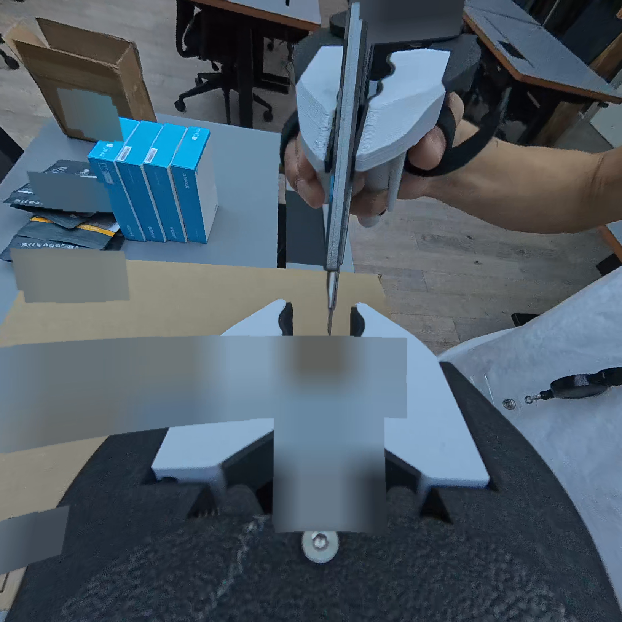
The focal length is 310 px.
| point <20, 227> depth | 64 cm |
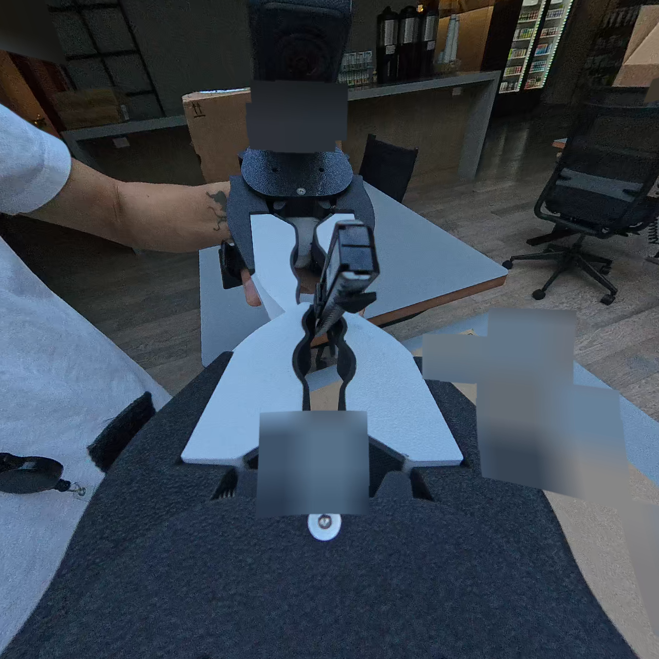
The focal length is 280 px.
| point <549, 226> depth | 261 cm |
